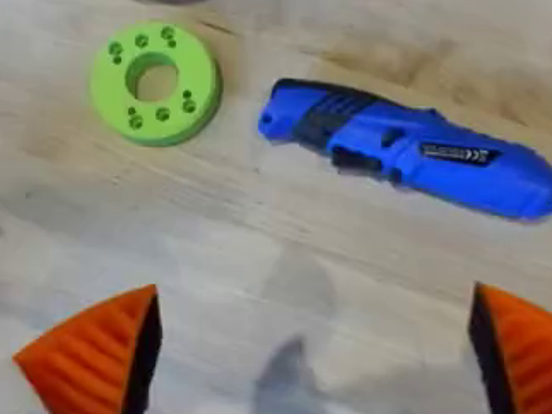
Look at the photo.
[INFO] the lime-green disc aperture needed: 0.092 metres
